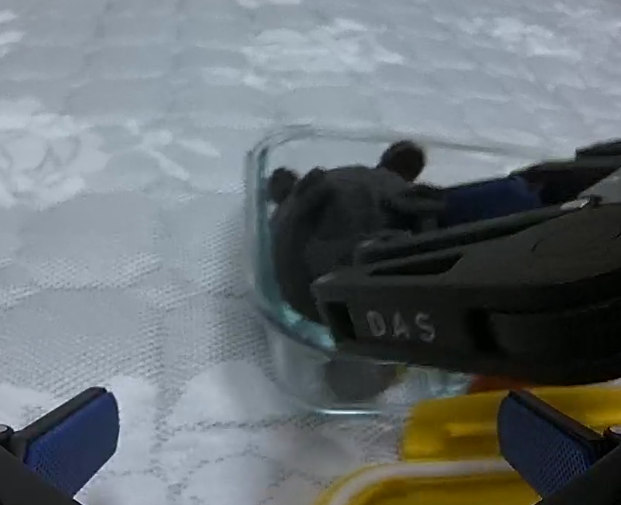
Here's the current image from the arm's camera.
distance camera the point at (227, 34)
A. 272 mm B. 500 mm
B
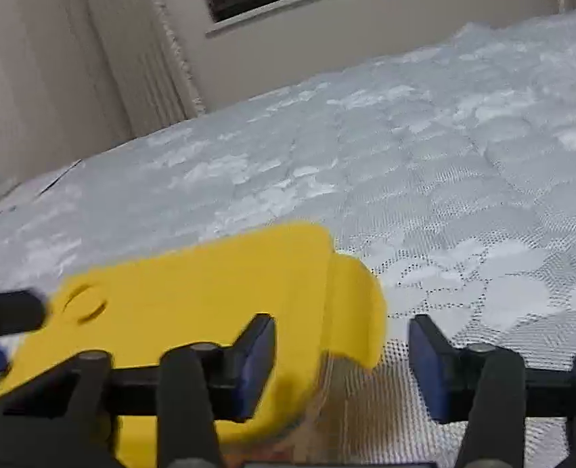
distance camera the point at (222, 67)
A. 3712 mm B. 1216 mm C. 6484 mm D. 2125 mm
D
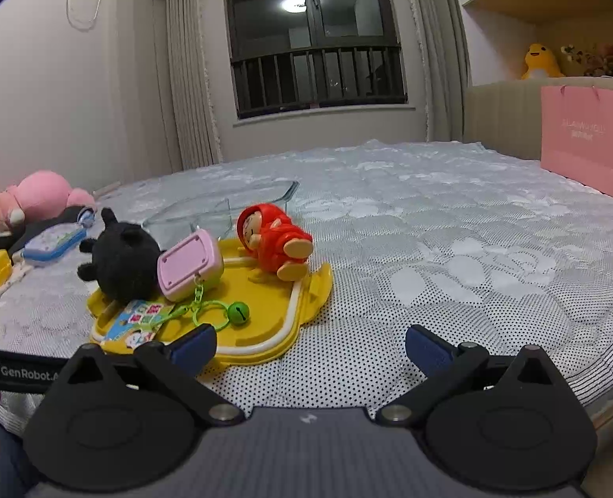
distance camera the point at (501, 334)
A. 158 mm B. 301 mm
A
